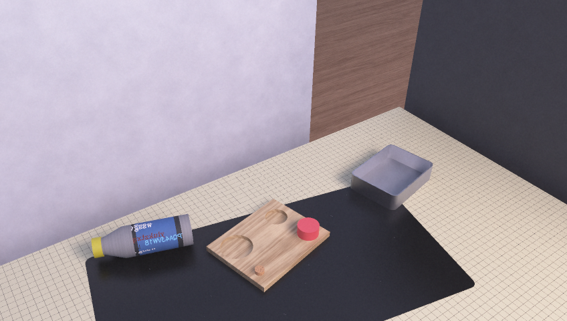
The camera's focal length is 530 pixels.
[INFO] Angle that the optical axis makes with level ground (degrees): 36 deg
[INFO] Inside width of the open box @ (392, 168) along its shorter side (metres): 0.09 m
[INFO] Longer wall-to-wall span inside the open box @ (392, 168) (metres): 0.12 m
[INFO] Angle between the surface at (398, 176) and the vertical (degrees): 90 deg
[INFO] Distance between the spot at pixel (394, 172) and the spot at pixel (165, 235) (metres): 0.44 m
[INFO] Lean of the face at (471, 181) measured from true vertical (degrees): 90 deg
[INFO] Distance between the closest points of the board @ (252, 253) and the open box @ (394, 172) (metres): 0.12 m
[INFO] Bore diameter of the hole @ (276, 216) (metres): 0.04 m
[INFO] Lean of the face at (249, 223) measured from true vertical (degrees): 90 deg
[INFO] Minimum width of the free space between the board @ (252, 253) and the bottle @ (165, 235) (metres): 0.02 m
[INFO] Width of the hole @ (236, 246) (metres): 0.05 m
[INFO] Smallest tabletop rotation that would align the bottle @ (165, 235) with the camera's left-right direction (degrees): 17 deg
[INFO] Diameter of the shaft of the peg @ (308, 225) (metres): 0.03 m
